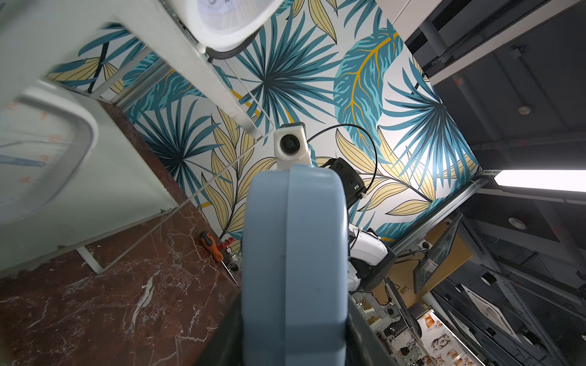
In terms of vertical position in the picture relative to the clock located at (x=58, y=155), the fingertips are further down.
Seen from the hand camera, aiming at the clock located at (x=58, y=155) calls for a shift up.
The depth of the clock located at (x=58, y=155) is 0.14 m.
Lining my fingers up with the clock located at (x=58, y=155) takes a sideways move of 0.16 m left.
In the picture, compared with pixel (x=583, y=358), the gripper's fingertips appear higher.
